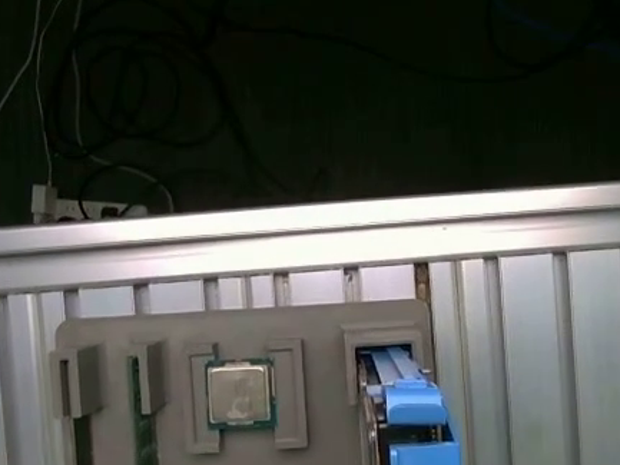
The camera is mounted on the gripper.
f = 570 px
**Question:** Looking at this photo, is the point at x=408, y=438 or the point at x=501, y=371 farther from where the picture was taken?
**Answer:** point at x=501, y=371

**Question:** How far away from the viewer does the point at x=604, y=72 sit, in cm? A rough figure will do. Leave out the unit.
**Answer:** 113

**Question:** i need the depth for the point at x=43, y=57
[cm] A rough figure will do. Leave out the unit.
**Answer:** 124

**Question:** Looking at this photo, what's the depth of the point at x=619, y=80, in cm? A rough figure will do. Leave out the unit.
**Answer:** 112

